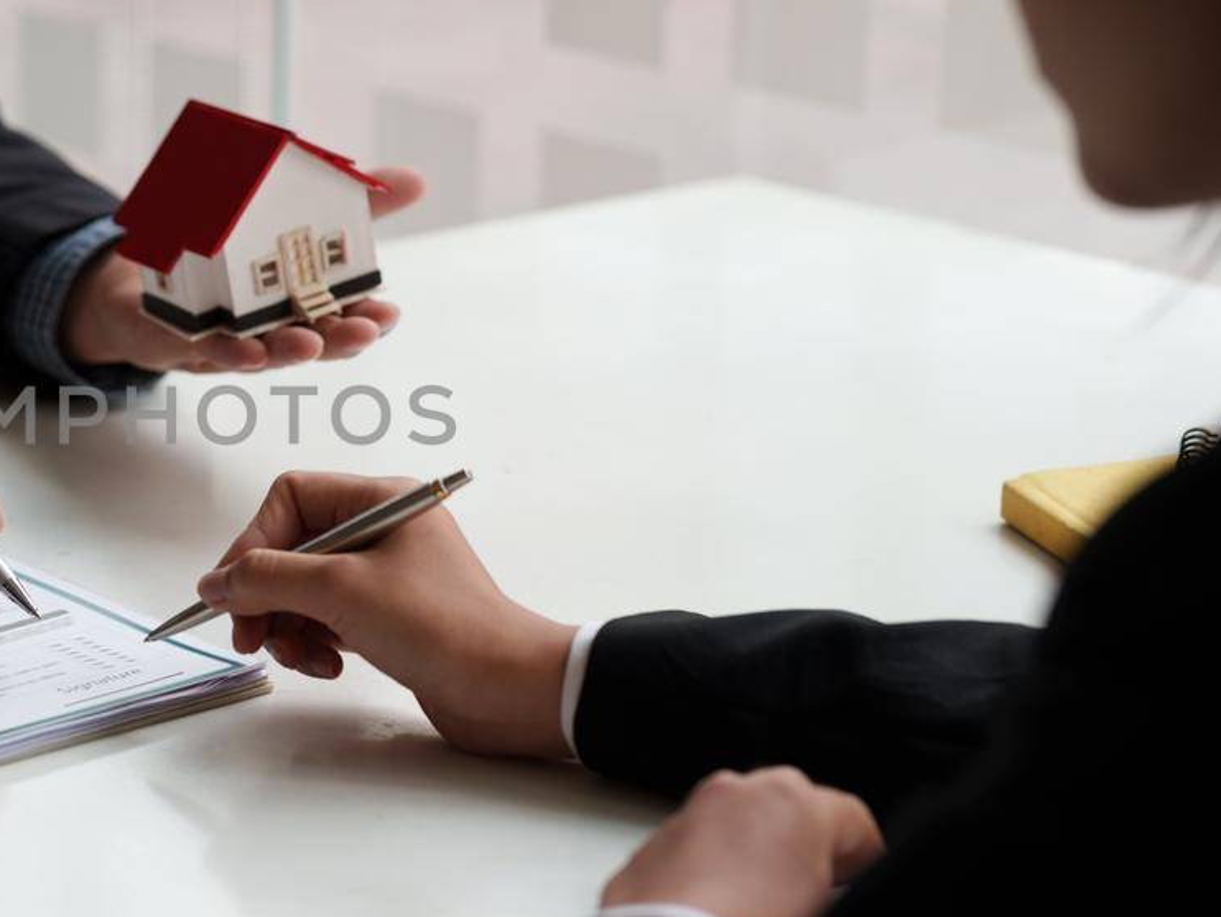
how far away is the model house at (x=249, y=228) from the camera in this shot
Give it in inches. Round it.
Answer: It's 56 inches away.
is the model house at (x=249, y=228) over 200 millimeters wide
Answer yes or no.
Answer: no
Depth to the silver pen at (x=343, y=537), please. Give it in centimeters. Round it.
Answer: I'd say 123 centimeters.
